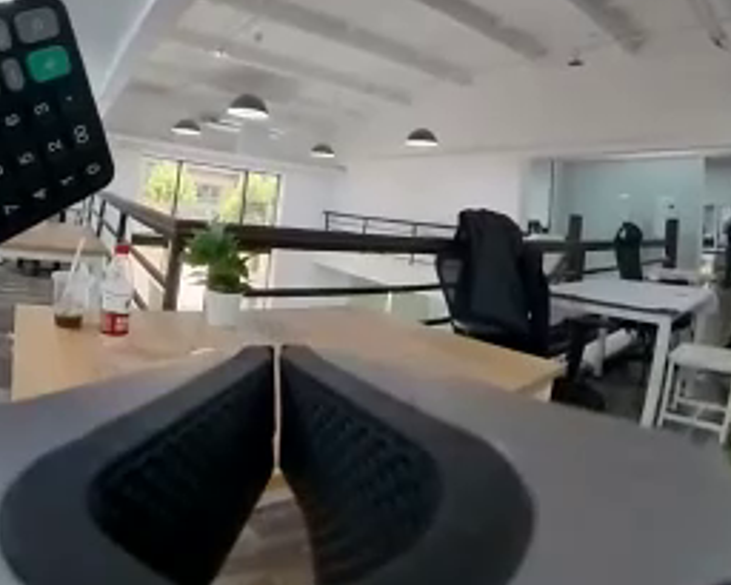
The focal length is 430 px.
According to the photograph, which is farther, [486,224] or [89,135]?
[486,224]

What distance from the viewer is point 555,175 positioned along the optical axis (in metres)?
6.85

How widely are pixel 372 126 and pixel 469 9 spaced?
327.6 cm

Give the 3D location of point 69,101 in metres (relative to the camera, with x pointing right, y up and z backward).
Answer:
(-0.167, 0.099, -0.190)

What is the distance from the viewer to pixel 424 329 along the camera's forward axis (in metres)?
1.45

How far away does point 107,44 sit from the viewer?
4.89 meters

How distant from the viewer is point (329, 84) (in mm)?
6556

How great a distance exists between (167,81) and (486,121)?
17.635ft

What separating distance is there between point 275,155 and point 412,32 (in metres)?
3.06

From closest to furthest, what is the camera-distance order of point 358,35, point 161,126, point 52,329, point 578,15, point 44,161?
point 44,161, point 52,329, point 578,15, point 358,35, point 161,126

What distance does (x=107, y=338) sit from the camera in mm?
921

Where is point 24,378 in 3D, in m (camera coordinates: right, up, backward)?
(-0.586, -0.197, -0.657)

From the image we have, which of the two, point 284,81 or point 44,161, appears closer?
point 44,161

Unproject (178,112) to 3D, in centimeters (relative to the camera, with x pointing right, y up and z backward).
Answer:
(-321.9, 299.5, -653.2)

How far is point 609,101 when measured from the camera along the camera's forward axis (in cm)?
569.3

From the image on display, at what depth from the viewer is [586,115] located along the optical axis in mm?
5937

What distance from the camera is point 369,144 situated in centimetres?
778.4

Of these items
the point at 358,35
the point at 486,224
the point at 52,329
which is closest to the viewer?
the point at 52,329

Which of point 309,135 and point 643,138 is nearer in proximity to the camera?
point 643,138

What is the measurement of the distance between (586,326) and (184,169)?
6511 millimetres

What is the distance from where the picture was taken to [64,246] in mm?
1867

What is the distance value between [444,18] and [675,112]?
3488 mm

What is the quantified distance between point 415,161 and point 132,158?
4.90 m
